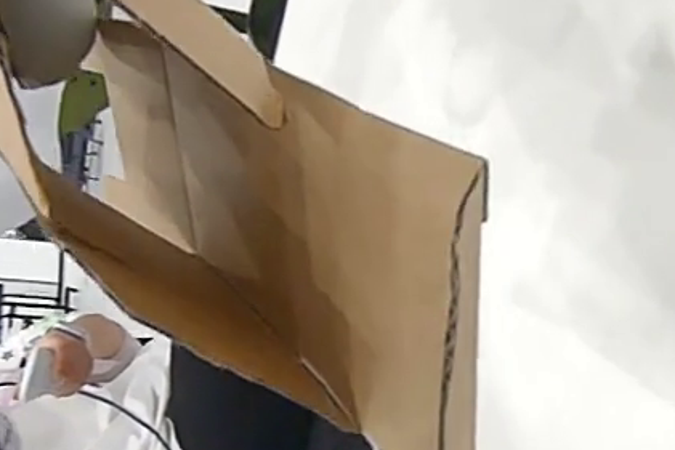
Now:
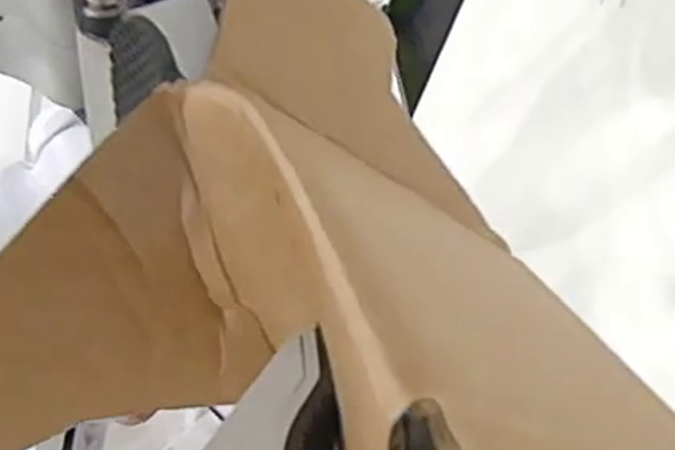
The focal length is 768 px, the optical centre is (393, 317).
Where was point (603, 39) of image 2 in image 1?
out of view
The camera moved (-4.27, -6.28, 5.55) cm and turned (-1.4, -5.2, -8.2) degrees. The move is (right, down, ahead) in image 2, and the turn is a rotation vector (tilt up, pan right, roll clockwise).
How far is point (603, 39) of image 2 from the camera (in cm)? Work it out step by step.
Match in image 1: out of view, so can't triangulate
Estimated depth ≈ 43.4 cm
